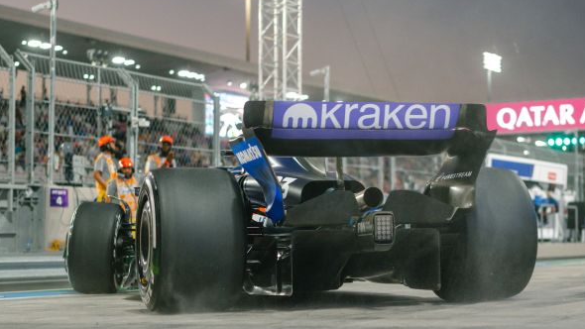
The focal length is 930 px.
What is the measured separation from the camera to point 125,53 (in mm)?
34797

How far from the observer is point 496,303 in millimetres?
5834

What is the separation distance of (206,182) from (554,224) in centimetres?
2549

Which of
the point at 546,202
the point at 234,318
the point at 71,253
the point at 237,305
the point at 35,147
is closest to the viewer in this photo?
the point at 234,318

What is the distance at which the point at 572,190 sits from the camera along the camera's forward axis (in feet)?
124

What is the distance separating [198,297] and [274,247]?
61 cm

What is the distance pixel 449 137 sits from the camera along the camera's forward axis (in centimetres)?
561

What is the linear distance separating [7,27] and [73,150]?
13.7m

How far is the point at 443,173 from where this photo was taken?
5893 millimetres

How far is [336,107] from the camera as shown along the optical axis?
18.1ft

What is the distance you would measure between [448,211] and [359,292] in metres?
2.07

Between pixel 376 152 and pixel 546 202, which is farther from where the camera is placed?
pixel 546 202

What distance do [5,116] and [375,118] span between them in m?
13.1

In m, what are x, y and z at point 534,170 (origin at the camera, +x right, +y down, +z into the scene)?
(7.42, 0.20, 28.40)

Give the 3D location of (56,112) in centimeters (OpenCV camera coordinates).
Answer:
(-454, -100, 1786)

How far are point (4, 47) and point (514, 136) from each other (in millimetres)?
29201

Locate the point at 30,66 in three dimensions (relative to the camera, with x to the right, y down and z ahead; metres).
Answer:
(-4.95, -1.84, 17.58)

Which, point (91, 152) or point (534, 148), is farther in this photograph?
point (534, 148)

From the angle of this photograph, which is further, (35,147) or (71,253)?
(35,147)

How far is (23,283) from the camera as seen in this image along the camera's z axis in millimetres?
10191

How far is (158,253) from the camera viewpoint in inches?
210

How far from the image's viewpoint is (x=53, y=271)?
12239 mm

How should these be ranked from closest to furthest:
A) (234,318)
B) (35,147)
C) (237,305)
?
(234,318), (237,305), (35,147)
